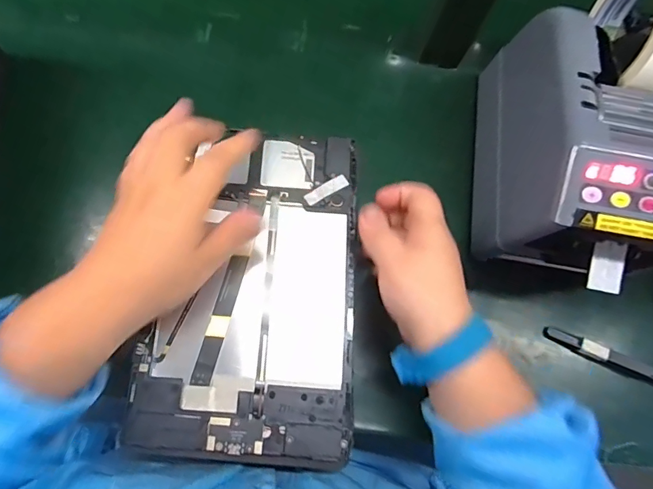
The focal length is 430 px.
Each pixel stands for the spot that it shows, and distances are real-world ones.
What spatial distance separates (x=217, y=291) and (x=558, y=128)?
0.822 feet

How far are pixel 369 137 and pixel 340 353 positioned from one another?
235 mm

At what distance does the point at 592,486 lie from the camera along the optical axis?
262 mm

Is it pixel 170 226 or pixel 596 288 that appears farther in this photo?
pixel 596 288

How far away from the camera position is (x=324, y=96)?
0.450m

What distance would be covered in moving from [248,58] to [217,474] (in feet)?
1.263

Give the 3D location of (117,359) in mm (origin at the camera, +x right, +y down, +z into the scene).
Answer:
(-148, 81, 288)

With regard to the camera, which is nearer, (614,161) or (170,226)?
(170,226)

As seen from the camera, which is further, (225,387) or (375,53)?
(375,53)

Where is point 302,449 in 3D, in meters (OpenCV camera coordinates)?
(-0.017, 0.133, 0.276)

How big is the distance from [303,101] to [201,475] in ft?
1.156

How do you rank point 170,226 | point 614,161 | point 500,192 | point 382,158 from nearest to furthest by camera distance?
point 170,226 → point 614,161 → point 500,192 → point 382,158

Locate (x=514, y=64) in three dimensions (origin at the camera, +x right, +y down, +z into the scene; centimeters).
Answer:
(15.0, -14.6, 37.0)

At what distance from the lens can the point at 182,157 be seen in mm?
264

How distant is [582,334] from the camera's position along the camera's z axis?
1.262 ft

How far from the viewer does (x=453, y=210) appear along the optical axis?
410mm

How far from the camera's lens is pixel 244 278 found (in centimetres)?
30.9

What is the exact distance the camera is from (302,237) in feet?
1.077

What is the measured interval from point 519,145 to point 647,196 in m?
0.089

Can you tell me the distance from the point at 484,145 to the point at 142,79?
335mm

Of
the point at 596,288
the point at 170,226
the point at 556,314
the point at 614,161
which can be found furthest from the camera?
the point at 556,314

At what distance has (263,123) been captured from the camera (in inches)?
17.59

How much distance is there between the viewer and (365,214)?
0.305 meters
